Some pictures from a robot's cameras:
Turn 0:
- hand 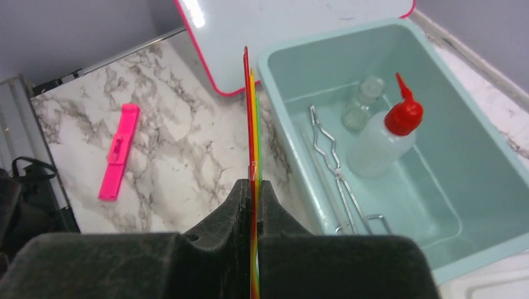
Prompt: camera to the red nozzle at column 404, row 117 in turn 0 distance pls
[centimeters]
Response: 28.6 cm

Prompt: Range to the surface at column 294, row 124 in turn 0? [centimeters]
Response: 43.9 cm

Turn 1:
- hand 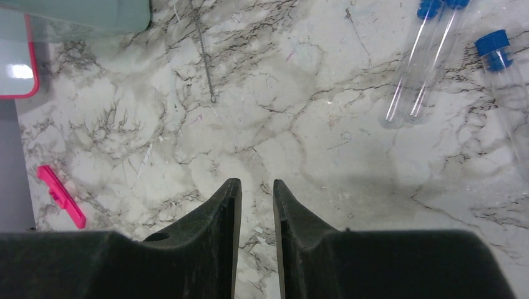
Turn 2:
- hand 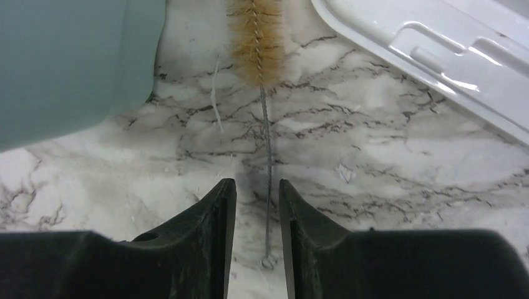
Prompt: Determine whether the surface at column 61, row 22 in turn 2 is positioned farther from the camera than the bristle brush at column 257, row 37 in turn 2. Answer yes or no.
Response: No

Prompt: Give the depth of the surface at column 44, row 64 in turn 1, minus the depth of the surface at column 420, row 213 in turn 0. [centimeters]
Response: 8.0 cm

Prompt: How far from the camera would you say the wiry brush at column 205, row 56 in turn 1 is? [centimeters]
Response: 26.0 cm

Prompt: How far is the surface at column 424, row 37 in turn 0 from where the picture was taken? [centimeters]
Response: 33.1 cm

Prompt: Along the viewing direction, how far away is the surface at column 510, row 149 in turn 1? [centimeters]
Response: 14.7 cm

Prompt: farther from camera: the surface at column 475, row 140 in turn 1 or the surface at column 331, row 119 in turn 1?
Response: The surface at column 331, row 119 in turn 1

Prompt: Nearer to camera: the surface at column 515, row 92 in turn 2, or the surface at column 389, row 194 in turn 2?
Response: The surface at column 515, row 92 in turn 2

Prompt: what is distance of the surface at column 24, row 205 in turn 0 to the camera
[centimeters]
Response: 32.7 cm

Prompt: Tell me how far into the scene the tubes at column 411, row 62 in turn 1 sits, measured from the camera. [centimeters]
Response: 16.6 cm

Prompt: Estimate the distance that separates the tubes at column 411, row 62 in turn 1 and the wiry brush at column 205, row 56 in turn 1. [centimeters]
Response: 18.0 cm

